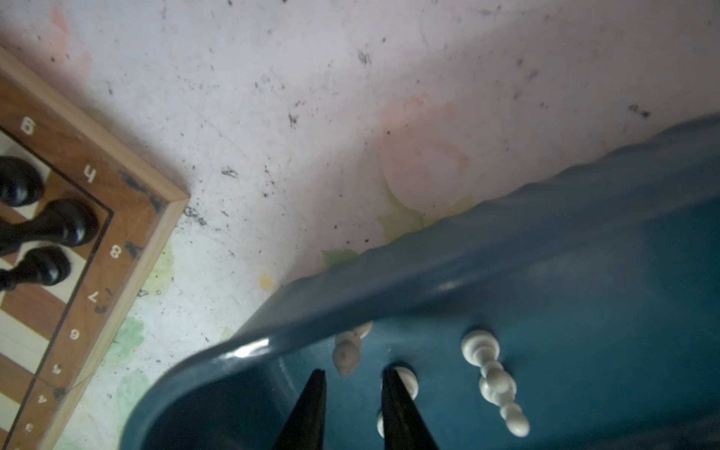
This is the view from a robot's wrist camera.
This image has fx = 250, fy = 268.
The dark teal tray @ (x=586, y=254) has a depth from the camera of 105 mm.
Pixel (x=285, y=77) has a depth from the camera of 100 mm.
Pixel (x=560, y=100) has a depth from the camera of 97 mm.
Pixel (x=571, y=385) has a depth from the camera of 120 mm.
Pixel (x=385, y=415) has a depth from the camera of 84 mm.
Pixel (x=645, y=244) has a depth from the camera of 103 mm.
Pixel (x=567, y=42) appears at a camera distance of 93 mm.
